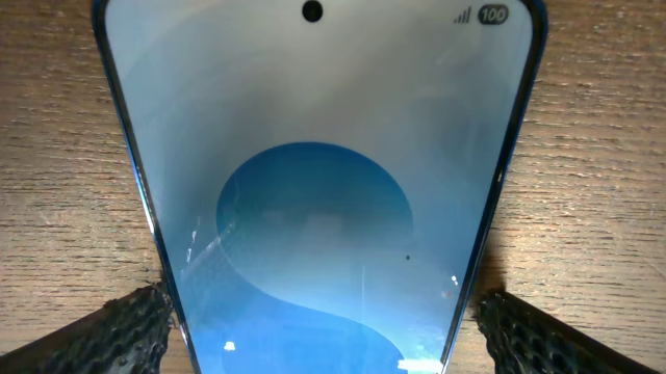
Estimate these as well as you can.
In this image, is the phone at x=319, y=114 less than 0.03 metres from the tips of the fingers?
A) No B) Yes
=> A
